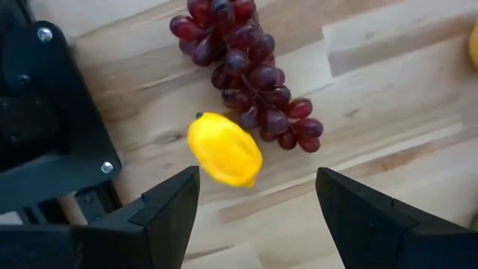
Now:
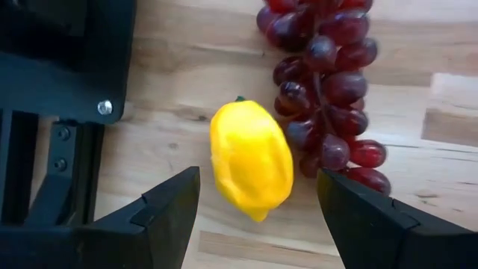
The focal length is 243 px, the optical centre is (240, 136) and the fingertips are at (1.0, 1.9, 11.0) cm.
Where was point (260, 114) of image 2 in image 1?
[217, 120]
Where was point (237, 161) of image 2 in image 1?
[218, 159]
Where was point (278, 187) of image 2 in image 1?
[252, 161]
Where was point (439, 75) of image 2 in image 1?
[325, 27]
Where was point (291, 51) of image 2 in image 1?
[217, 61]
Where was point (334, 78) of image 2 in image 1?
[255, 74]
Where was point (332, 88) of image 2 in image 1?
[257, 81]
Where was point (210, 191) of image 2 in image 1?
[211, 184]
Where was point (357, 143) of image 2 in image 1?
[290, 105]
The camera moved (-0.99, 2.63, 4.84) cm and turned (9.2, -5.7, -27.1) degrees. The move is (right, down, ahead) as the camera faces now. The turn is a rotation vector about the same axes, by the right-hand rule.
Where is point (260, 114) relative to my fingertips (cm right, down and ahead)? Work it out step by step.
Match in image 1: (217, 120)
Lens distortion: small
Without the rotation = (217, 120) rotated by (-9.2, 5.7, 27.1) degrees = (241, 155)
Shift in y = 155 - 114 = 41 px
Pixels from centre = 155 - 136 = 19 px
Depth = (focal length · move down - pixels from centre · move ahead) / shift = (243 · 2.63 - 19 · 4.84) / 41 = (639.09 - 91.96) / 41 = 547.13 / 41 = 13.3 cm
Right of the camera = (x - centre x) · depth / focal length = (260 - 240) · 13.3 / 243 = 1.1 cm
Down from the camera = (y - centre y) · depth / focal length = (114 - 136) · 13.3 / 243 = -1.2 cm
Offset = (right, down, depth) - fingertips = (1.1, -1.2, 13.3) - (1.0, 1.9, 11.0) = (0.1, -3.1, 2.3) cm
Would closing now pinch that exact spot? no
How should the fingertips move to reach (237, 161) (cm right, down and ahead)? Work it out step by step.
Match in image 1: (218, 159)
Lens distortion: small
Without the rotation = (218, 159) rotated by (-9.2, 5.7, 27.1) degrees = (224, 190)
Shift in y = 190 - 161 = 29 px
Pixels from centre = 190 - 136 = 54 px
Depth = (focal length · move down - pixels from centre · move ahead) / shift = (243 · 2.63 - 54 · 4.84) / 29 = (639.09 - 261.36) / 29 = 377.73 / 29 = 13.0 cm
Right of the camera = (x - centre x) · depth / focal length = (237 - 240) · 13.0 / 243 = -0.2 cm
Down from the camera = (y - centre y) · depth / focal length = (161 - 136) · 13.0 / 243 = 1.3 cm
Offset = (right, down, depth) - fingertips = (-0.2, 1.3, 13.0) - (1.0, 1.9, 11.0) = (-1.2, -0.6, 2.0) cm
Would closing now pinch that exact spot? no
